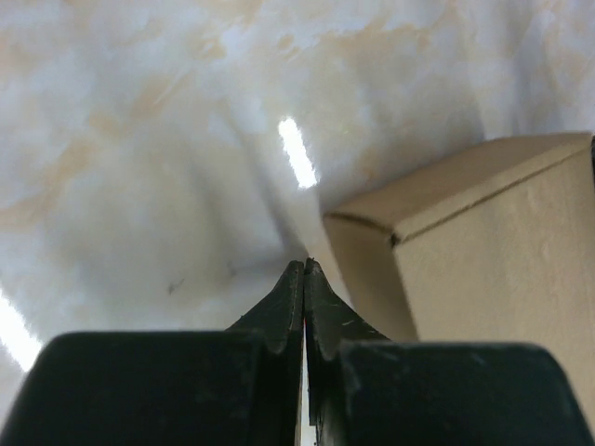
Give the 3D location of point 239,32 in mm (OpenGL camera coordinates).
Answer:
(-23, 70, -132)

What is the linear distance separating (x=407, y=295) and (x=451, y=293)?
17 millimetres

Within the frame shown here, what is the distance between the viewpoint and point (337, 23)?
14.5 centimetres

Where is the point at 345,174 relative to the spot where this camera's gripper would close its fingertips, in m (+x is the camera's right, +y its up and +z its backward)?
(0.018, 0.040, -0.007)

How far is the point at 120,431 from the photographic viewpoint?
0.094ft

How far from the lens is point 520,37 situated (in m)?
0.180

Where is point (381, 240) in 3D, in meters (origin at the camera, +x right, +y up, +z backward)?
(0.025, -0.005, -0.117)

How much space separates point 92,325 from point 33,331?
0.70 inches

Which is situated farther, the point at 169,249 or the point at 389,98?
the point at 389,98

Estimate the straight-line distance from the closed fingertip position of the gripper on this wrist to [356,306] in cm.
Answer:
3.3

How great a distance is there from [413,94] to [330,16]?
4.9 centimetres

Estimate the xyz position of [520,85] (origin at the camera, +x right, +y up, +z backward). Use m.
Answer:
(0.112, 0.071, -0.184)

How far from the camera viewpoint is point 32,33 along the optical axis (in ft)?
0.364

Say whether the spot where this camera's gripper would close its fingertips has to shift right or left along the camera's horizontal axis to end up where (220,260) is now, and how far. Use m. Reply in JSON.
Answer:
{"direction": "left", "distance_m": 0.033}

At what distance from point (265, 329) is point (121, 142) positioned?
0.283 ft

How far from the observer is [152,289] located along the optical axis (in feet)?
0.441

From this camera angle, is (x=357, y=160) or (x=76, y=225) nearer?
(x=76, y=225)

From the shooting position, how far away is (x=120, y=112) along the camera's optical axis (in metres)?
0.122

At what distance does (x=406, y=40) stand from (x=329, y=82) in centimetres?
4.2

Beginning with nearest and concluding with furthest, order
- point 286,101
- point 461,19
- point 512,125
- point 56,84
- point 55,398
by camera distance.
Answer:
point 55,398 → point 56,84 → point 286,101 → point 461,19 → point 512,125

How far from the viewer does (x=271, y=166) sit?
0.472 ft

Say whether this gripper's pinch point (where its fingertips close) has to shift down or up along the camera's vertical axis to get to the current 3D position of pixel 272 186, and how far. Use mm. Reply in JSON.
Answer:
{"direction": "up", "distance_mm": 34}

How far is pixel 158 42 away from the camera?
0.405 feet

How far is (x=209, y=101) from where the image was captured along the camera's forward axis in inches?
5.20

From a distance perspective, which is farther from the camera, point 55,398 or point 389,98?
point 389,98

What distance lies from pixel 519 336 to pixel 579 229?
0.155ft

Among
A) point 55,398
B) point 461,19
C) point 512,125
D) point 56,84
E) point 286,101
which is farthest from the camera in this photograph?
point 512,125
